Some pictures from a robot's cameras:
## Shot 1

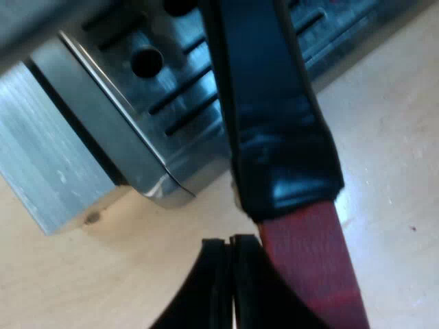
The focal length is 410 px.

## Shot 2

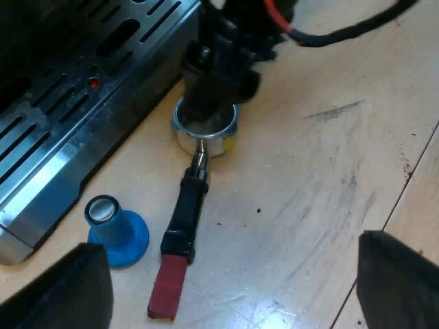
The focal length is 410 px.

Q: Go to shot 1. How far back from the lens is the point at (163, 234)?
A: 28.8 centimetres.
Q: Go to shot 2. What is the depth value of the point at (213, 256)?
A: 35.8 centimetres.
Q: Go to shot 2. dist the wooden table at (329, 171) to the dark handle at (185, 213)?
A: 14.7 centimetres.
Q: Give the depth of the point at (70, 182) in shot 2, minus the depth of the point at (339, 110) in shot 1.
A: 5.5 centimetres.
